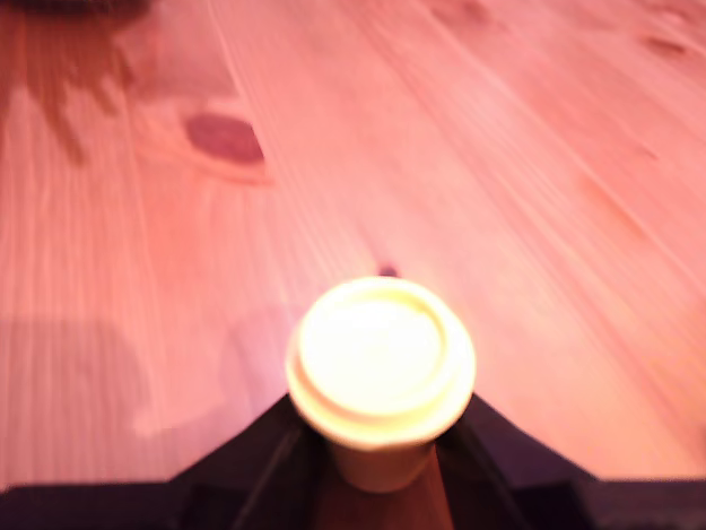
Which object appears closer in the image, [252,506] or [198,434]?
[252,506]

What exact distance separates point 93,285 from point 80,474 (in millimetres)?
55

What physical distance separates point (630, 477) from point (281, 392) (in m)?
0.10

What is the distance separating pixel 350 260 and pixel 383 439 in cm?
9.1

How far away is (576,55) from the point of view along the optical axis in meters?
0.32

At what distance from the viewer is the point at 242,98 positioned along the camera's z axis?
0.23 meters

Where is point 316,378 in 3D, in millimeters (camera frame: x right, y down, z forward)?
(-6, 20, 89)

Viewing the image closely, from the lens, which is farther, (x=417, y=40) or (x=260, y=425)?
(x=417, y=40)

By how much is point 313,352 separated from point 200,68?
19.1 cm

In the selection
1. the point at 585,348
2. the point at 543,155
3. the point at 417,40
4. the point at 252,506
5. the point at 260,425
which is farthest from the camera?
the point at 417,40

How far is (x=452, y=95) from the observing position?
25.8cm

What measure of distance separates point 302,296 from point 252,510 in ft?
0.29

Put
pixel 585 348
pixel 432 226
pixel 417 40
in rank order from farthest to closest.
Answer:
pixel 417 40 → pixel 432 226 → pixel 585 348

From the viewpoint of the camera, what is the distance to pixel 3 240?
0.15 meters

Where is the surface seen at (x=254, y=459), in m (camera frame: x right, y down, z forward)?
(-0.016, 0.032, 0.084)

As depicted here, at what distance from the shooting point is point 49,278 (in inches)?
5.82

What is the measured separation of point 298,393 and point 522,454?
0.128 ft

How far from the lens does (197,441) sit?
0.405 feet

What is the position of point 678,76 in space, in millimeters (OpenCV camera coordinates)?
(203, -118, 320)

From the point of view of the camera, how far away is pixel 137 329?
0.14 meters

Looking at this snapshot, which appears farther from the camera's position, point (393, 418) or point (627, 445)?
point (627, 445)

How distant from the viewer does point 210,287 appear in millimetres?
155

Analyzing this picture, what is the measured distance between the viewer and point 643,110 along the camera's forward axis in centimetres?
28.0
